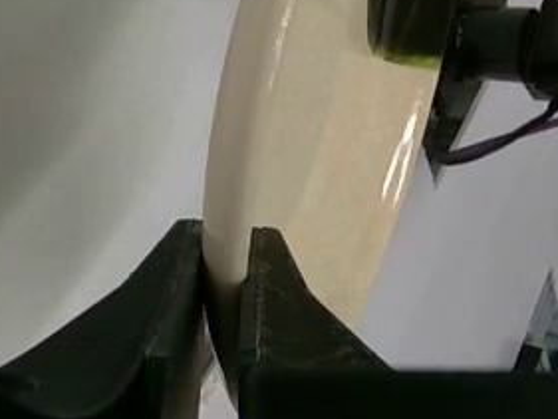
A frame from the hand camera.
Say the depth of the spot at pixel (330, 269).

About 21.7 cm from the camera.

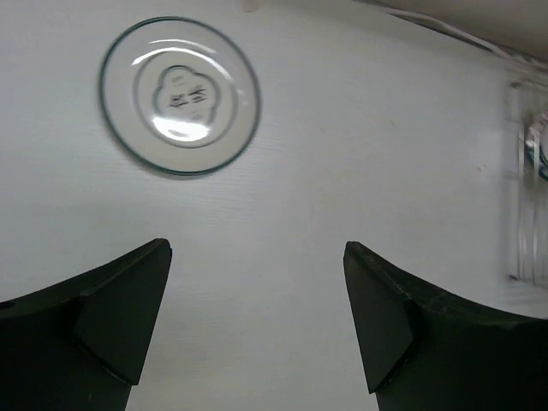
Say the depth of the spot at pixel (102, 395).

About 9.3 cm from the camera.

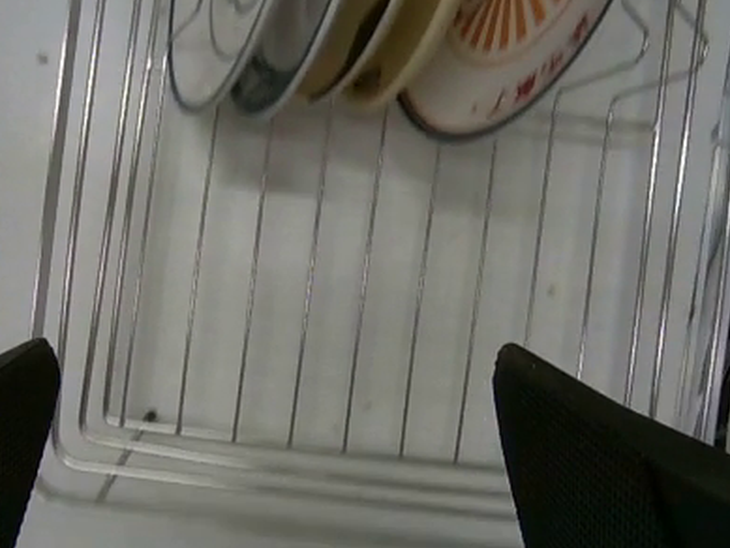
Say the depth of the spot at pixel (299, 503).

About 41.4 cm from the camera.

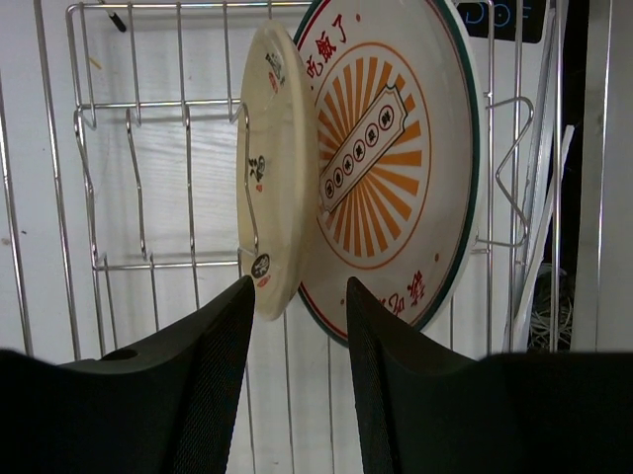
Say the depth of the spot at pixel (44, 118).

About 27.8 cm from the camera.

